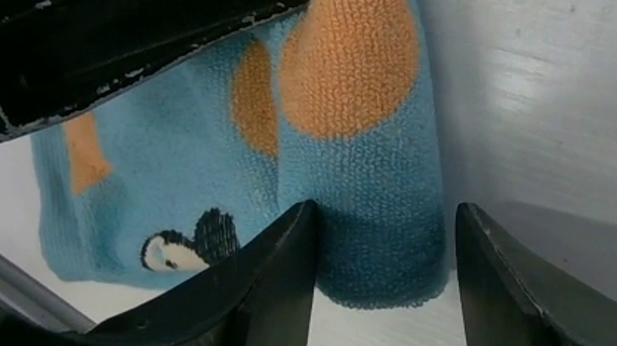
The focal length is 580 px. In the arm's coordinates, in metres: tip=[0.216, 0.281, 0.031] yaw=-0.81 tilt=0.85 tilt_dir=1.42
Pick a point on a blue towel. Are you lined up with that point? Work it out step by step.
Blue towel: at (308, 107)
Spot straight below the gripper: (385, 216)
Error right in the image ≈ -0.013 m
Error up in the image ≈ 0.029 m
Image right, in the arm's axes = (cos(yaw), sin(yaw)) = (cos(-0.81), sin(-0.81)) = (0.689, -0.724)
Image up, in the arm's axes = (-sin(yaw), cos(yaw)) = (0.724, 0.689)
Move = error right · image right + error up · image up = -0.013 · (0.689, -0.724) + 0.029 · (0.724, 0.689) = (0.012, 0.029) m
New position = tip + move = (0.216, 0.281) + (0.012, 0.029) = (0.228, 0.310) m
Length of the move = √(0.012² + 0.029²) = 0.031 m
Lined up (within 0.02 m)? 0.031 ≥ 0.02, so no
